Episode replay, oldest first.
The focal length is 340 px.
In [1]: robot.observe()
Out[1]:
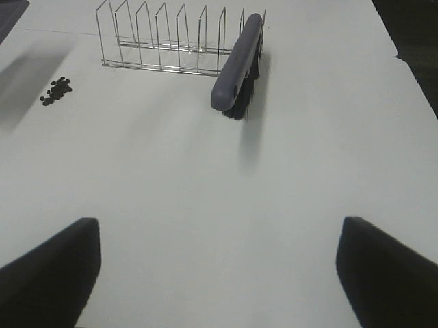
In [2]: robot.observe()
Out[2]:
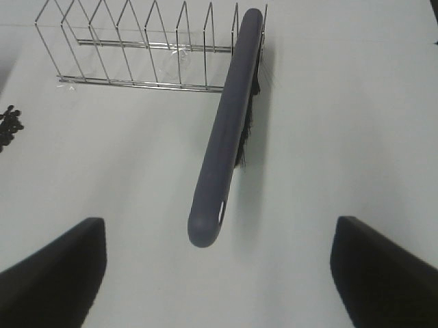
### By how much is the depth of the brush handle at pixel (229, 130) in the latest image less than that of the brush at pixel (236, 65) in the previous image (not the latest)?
11.0 centimetres

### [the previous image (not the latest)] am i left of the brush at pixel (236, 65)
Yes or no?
yes

